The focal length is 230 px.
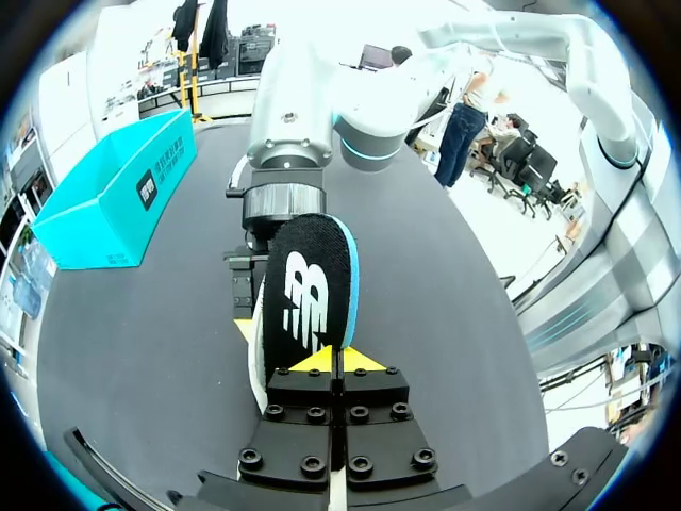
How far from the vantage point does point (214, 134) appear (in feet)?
1.779

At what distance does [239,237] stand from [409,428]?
1.096 ft

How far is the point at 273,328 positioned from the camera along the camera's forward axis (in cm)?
13.3

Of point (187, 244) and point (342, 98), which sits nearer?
point (342, 98)

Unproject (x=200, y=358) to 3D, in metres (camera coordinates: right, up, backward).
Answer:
(-0.163, -0.114, -0.210)

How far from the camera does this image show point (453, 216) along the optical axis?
0.470 meters

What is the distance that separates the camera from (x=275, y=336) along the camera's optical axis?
5.20 inches

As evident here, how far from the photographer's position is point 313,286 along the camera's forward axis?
0.118 m

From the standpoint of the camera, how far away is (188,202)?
35.3 centimetres

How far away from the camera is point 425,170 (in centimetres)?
58.9

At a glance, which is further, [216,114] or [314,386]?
[216,114]

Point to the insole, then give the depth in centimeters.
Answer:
[309,282], 12.0 centimeters

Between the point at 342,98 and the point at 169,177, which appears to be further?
the point at 169,177

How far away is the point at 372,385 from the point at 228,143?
0.658m

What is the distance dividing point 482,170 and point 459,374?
342.6cm

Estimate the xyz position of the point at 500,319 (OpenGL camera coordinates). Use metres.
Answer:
(0.289, -0.106, -0.317)

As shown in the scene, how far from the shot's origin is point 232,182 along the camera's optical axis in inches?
8.49

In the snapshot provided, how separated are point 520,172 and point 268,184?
139.16 inches
